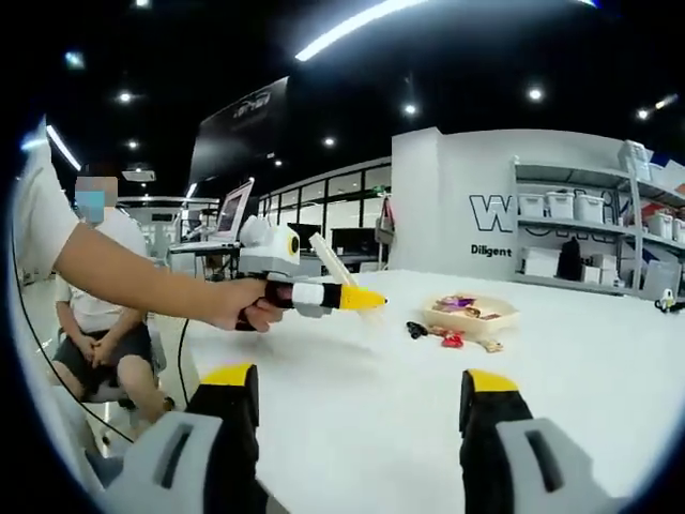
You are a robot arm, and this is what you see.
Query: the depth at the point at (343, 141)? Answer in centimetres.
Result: 345 cm
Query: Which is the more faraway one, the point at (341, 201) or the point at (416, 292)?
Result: the point at (341, 201)
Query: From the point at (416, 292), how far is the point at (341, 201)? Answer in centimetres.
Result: 389 cm
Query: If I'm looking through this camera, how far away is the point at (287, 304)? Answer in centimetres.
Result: 23 cm
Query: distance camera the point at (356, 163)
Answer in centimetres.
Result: 407 cm
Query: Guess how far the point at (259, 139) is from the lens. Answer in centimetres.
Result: 64 cm
